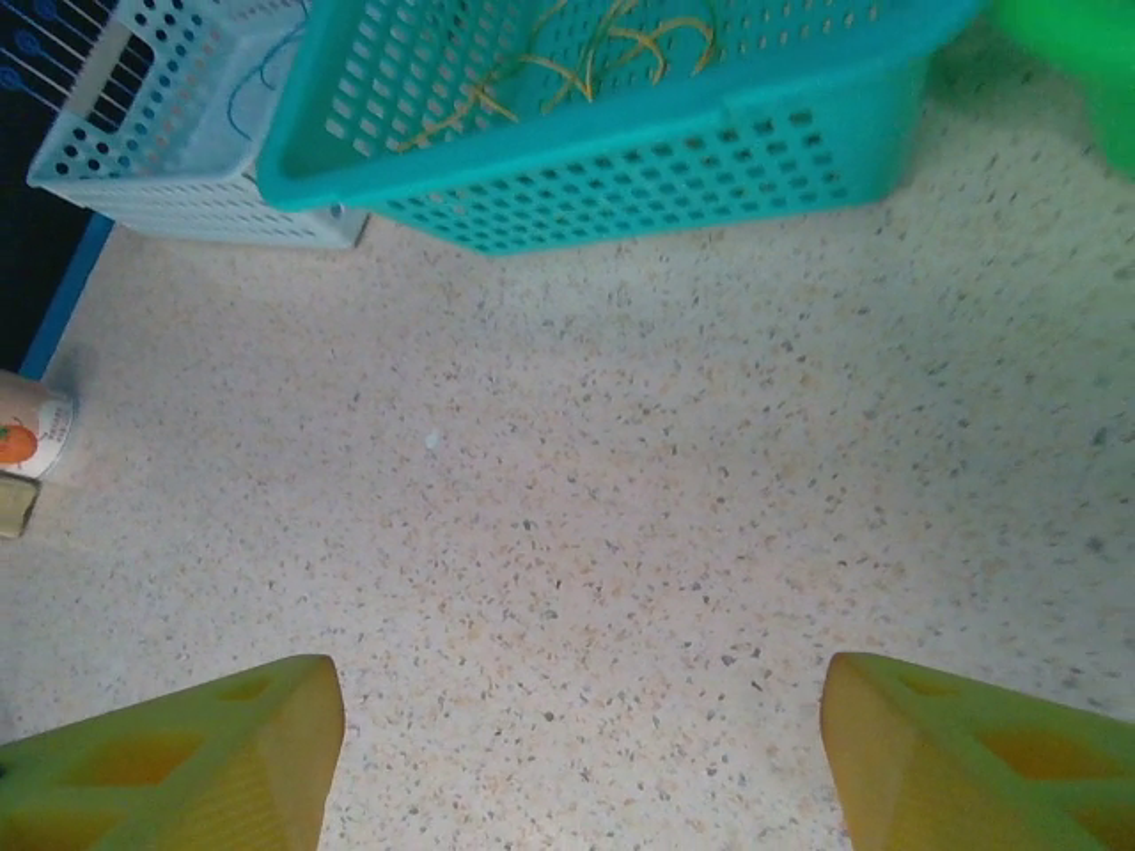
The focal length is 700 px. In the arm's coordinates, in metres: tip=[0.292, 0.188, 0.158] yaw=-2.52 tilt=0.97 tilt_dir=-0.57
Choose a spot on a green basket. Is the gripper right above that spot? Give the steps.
Green basket: at (1086, 36)
Going straight down, the gripper lands at: (811, 715)
Offset right in the picture ≈ 0.093 m
Offset up in the picture ≈ 0.123 m
Picture right, in the arm's axes = (cos(yaw), sin(yaw)) = (cos(-2.52), sin(-2.52)) = (-0.813, -0.582)
Picture up, in the arm's axes = (-sin(yaw), cos(yaw)) = (0.582, -0.813)
Move = offset right · picture right + offset up · picture up = 0.093 · (-0.813, -0.582) + 0.123 · (0.582, -0.813) = (-0.004, -0.154) m
New position = tip + move = (0.292, 0.188) + (-0.004, -0.154) = (0.288, 0.034) m
Distance to move = √((-0.004)² + (-0.154)²) = 0.154 m
Lined up (within 0.02 m)? 0.154 ≥ 0.02, so no
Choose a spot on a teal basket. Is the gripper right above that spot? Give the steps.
Teal basket: at (798, 123)
Going straight down, the gripper lands at: (811, 715)
Offset right in the picture ≈ 0.034 m
Offset up in the picture ≈ 0.151 m
Picture right, in the arm's axes = (cos(yaw), sin(yaw)) = (cos(-2.52), sin(-2.52)) = (-0.813, -0.582)
Picture up, in the arm's axes = (-sin(yaw), cos(yaw)) = (0.582, -0.813)
Move = offset right · picture right + offset up · picture up = 0.034 · (-0.813, -0.582) + 0.151 · (0.582, -0.813) = (0.060, -0.143) m
New position = tip + move = (0.292, 0.188) + (0.060, -0.143) = (0.352, 0.045) m
Distance to move = √(0.060² + (-0.143)²) = 0.155 m
Lined up (within 0.02 m)? 0.155 ≥ 0.02, so no
